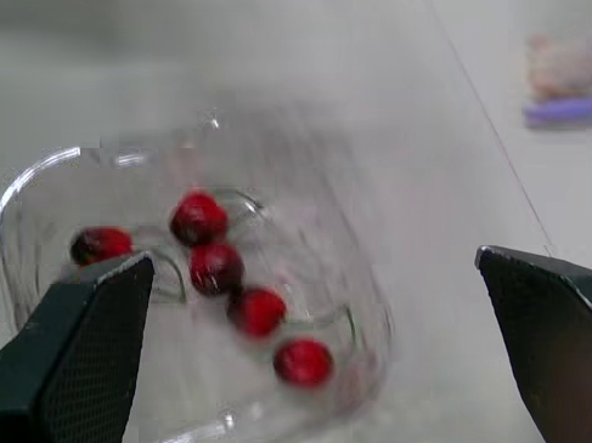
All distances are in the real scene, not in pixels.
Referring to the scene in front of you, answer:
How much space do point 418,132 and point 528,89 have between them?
4.75 inches

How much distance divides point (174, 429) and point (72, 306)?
7.82 inches

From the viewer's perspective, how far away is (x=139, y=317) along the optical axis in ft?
0.297

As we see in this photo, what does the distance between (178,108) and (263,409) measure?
0.197 meters

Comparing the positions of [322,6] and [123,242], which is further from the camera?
[322,6]

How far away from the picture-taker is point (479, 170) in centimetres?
35.7

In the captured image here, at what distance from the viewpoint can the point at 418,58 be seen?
1.280 ft

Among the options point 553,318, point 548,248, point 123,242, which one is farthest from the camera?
point 548,248

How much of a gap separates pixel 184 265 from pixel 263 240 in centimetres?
5.0

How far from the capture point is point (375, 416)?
0.866 feet

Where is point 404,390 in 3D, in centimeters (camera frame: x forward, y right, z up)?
(27.3, 6.2, -9.7)

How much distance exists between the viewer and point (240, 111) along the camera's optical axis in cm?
32.7

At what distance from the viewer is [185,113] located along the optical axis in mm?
316

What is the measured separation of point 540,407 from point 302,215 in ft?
0.751

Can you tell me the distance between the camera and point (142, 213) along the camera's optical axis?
0.924 feet

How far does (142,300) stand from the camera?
9.5 cm

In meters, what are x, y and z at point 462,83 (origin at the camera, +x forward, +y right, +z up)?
(0.390, 0.134, 0.112)

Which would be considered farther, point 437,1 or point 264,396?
point 437,1

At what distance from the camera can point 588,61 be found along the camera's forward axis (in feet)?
1.324

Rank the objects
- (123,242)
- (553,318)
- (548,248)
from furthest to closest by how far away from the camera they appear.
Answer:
(548,248) → (123,242) → (553,318)

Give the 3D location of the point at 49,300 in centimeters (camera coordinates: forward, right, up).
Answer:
(6.9, -3.7, -1.2)

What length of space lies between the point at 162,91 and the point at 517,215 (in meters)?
0.265

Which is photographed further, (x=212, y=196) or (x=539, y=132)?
(x=539, y=132)
